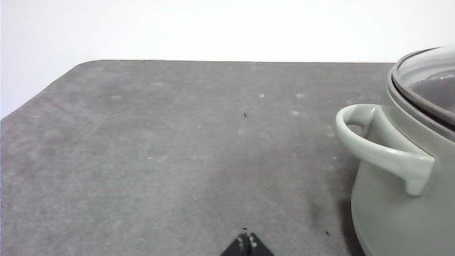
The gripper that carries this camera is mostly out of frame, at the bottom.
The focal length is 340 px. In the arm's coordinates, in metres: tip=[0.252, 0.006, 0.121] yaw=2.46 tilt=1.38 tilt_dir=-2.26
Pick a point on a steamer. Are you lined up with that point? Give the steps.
Steamer: at (422, 220)
Spot straight below the gripper: below the picture
Error right in the picture ≈ 0.099 m
Error up in the picture ≈ 0.052 m
Picture right, in the arm's axes = (cos(yaw), sin(yaw)) = (cos(2.46), sin(2.46)) = (-0.777, 0.630)
Picture up, in the arm's axes = (-sin(yaw), cos(yaw)) = (-0.630, -0.777)
Move = error right × picture right + error up × picture up = 0.099 × (-0.777, 0.630) + 0.052 × (-0.630, -0.777) = (-0.110, 0.022) m
Goal = tip + move = (0.252, 0.006) + (-0.110, 0.022) = (0.142, 0.028) m
Distance to move = √((-0.110)² + 0.022²) = 0.112 m
Lined up (within 0.02 m)? 0.112 ≥ 0.02, so no
